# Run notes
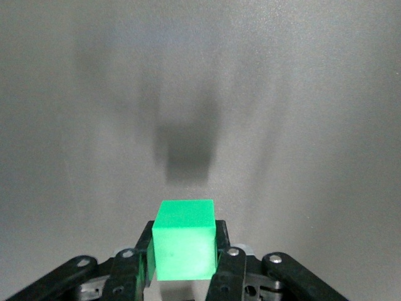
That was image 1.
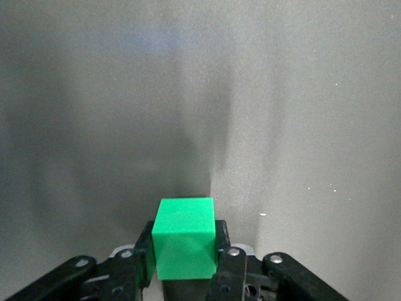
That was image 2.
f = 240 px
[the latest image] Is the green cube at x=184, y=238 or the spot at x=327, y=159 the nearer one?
Comparing the green cube at x=184, y=238 and the spot at x=327, y=159, the smaller distance from the camera belongs to the green cube at x=184, y=238.
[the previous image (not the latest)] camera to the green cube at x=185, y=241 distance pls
The z-distance from the camera to the green cube at x=185, y=241 is 13.5 cm.
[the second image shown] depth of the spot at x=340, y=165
The distance from the camera to the spot at x=340, y=165 comes out to 18.3 cm.
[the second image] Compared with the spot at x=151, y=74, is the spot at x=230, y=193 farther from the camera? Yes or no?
yes
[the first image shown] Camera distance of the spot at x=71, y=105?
The photo places the spot at x=71, y=105 at a depth of 19.6 cm.
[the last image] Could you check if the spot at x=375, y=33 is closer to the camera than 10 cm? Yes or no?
no
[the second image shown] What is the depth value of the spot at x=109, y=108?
Relative to the camera, the spot at x=109, y=108 sits at a depth of 15.3 cm.
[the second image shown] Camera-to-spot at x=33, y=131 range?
Along the camera's viewing axis, the spot at x=33, y=131 is 15.2 cm out.
